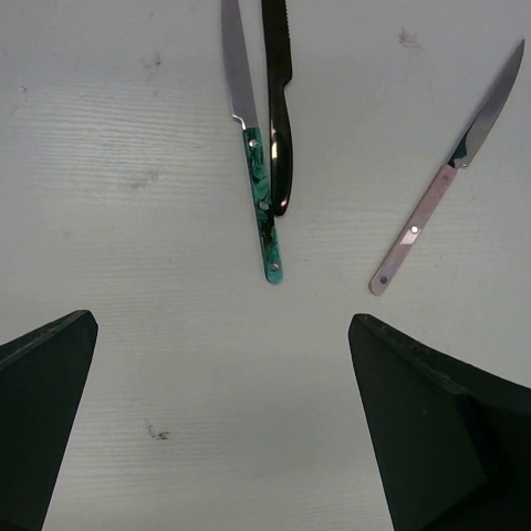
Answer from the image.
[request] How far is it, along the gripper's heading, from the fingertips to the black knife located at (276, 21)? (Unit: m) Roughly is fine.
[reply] 0.26 m
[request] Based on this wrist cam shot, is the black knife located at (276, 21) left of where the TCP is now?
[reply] No
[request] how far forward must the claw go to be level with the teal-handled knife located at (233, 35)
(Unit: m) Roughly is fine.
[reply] 0.25 m
